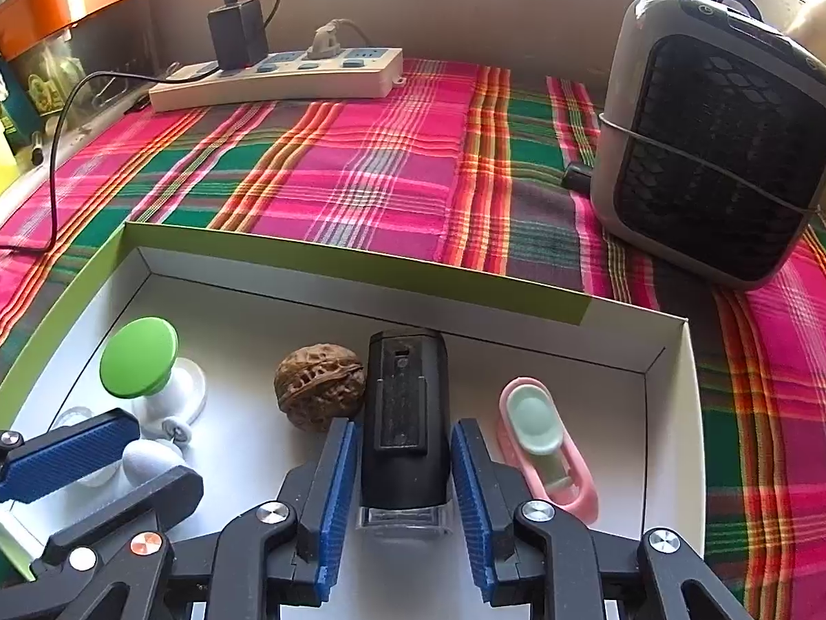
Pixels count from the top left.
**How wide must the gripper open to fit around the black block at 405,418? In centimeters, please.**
2.5cm

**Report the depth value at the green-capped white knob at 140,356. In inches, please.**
4.9in

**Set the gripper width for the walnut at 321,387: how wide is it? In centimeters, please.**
2.9cm

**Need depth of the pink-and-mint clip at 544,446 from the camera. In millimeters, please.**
112mm

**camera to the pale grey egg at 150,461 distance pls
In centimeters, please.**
10.9cm

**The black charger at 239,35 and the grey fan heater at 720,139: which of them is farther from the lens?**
the black charger

